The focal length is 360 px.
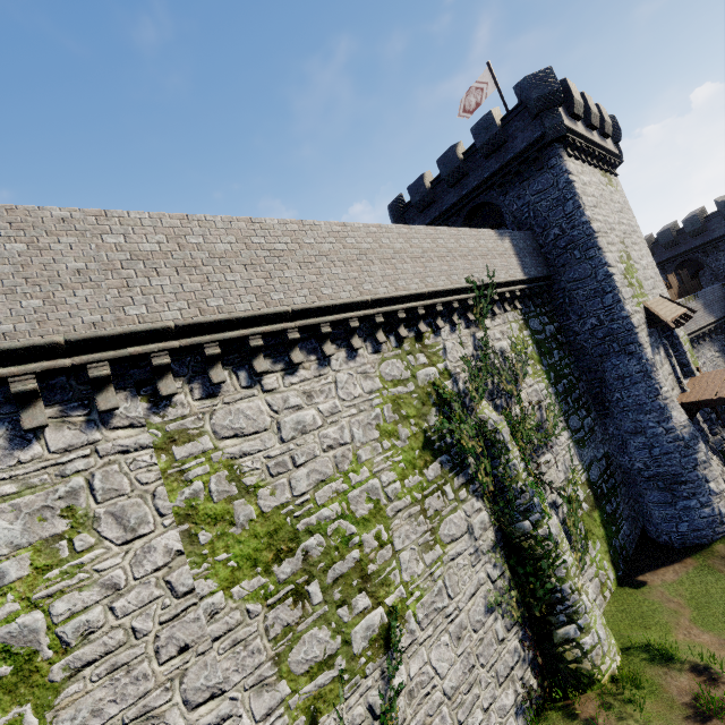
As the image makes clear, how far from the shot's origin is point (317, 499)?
8.55 m

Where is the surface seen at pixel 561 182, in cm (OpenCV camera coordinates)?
(985, -890, 1797)

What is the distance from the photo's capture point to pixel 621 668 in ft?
37.7

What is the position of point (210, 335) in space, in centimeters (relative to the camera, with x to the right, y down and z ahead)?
(-324, -57, 770)

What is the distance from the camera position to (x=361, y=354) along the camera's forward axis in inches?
417

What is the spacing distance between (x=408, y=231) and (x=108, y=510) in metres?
11.4

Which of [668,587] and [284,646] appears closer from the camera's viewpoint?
[284,646]

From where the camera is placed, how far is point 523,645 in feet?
36.0

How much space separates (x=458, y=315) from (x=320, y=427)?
7658mm

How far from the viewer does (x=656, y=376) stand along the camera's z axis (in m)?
16.9

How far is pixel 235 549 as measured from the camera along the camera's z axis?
7227 mm

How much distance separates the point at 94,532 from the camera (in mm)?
6059

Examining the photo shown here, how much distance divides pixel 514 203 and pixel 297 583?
20471 mm

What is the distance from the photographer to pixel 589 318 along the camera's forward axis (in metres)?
18.3

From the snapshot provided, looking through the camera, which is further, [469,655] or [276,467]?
[469,655]

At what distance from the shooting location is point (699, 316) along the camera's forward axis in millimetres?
28531

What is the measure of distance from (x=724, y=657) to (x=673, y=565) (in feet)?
15.6

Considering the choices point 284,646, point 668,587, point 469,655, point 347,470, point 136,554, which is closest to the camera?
point 136,554

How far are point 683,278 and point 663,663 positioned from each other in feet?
99.8

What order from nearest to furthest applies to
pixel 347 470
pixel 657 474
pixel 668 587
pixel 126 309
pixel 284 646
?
1. pixel 126 309
2. pixel 284 646
3. pixel 347 470
4. pixel 668 587
5. pixel 657 474

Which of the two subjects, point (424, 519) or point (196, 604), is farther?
point (424, 519)

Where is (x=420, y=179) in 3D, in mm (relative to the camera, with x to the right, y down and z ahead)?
(3651, -11450, 22688)

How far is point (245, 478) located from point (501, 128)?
20807 millimetres
